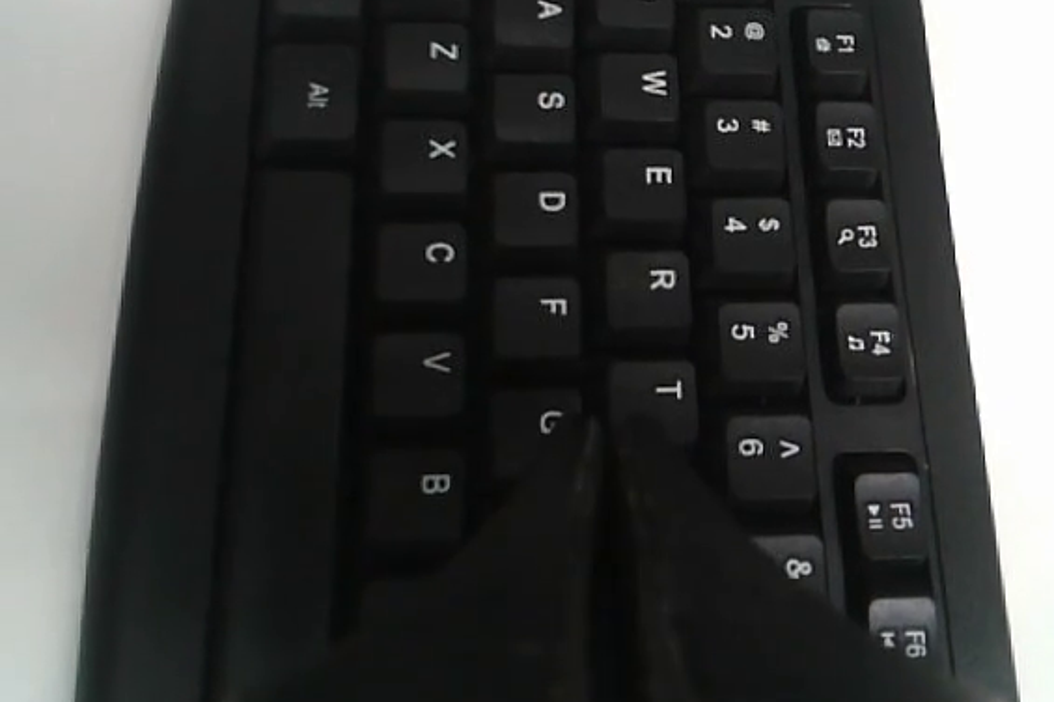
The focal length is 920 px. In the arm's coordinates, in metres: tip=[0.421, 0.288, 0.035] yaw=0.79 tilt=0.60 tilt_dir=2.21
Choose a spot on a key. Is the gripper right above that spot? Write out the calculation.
Key: pixel (549, 12)
Going straight down, the gripper lands at: (585, 522)
Gap right in the picture ≈ -0.008 m
Gap up in the picture ≈ 0.089 m
Picture right, in the arm's axes = (cos(yaw), sin(yaw)) = (cos(0.79), sin(0.79)) = (0.704, 0.710)
Picture up, in the arm's axes = (-sin(yaw), cos(yaw)) = (-0.710, 0.704)
Move = gap right · picture right + gap up · picture up = -0.008 · (0.704, 0.710) + 0.089 · (-0.710, 0.704) = (-0.069, 0.057) m
New position = tip + move = (0.421, 0.288) + (-0.069, 0.057) = (0.352, 0.345) m
Distance to move = √((-0.069)² + 0.057²) = 0.089 m
Lined up (within 0.02 m)? 0.089 ≥ 0.02, so no
